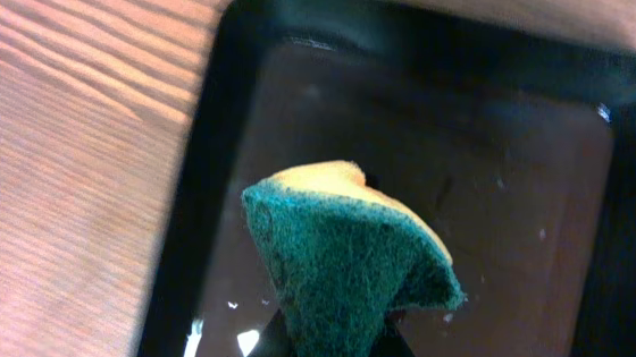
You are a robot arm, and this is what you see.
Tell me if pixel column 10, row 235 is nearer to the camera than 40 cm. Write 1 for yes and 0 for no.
1

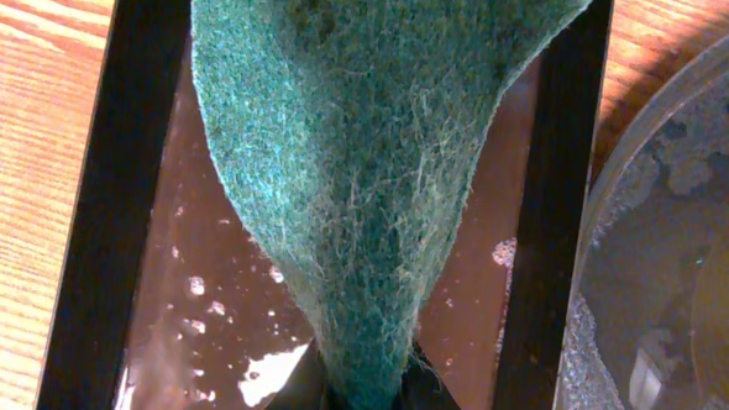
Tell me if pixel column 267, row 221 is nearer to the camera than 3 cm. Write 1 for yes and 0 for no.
0

